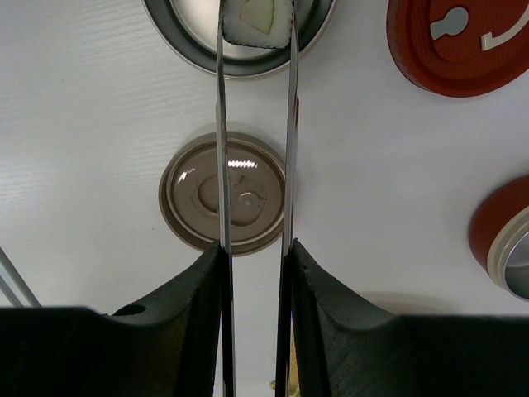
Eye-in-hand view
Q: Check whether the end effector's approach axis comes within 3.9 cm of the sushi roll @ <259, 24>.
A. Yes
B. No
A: B
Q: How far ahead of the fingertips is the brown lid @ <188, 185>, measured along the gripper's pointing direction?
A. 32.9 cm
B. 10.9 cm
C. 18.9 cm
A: B
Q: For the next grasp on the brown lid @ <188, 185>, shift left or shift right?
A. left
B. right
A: A
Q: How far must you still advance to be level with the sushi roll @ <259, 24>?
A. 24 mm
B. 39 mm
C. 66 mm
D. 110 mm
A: D
